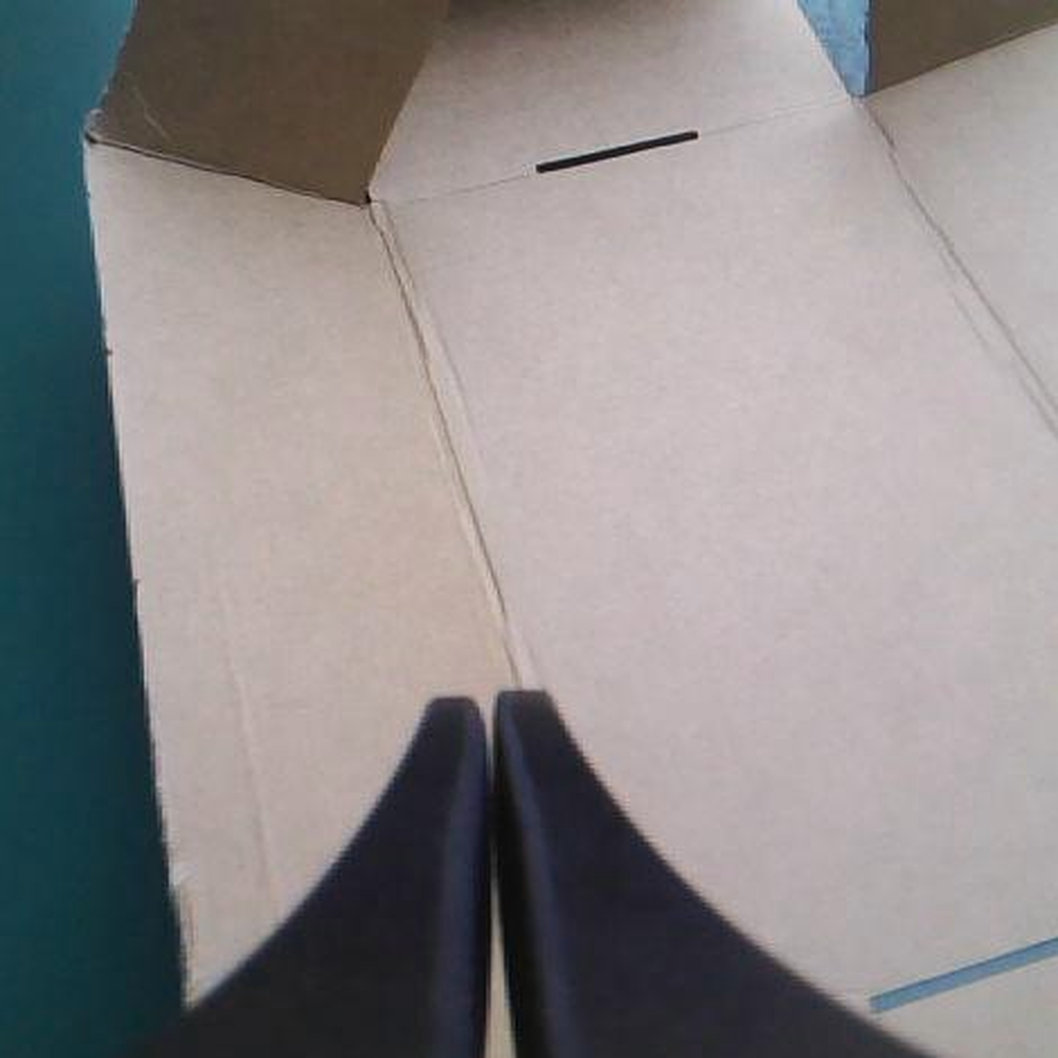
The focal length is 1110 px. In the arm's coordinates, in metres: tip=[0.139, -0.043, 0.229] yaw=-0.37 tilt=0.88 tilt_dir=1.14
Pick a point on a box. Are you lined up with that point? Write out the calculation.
Box: pixel (734, 473)
Going straight down, the gripper lands at: (443, 964)
Offset right in the image ≈ 0.089 m
Offset up in the image ≈ 0.133 m
Image right, in the arm's axes = (cos(yaw), sin(yaw)) = (cos(-0.37), sin(-0.37)) = (0.932, -0.362)
Image up, in the arm's axes = (-sin(yaw), cos(yaw)) = (0.362, 0.932)
Move = offset right * image right + offset up * image up = 0.089 * (0.932, -0.362) + 0.133 * (0.362, 0.932) = (0.131, 0.092) m
Goal = tip + move = (0.139, -0.043) + (0.131, 0.092) = (0.270, 0.049) m
Distance to move = sqrt(0.131^2 + 0.092^2) = 0.160 m
Lined up (within 0.02 m)? 0.160 >= 0.02, so no
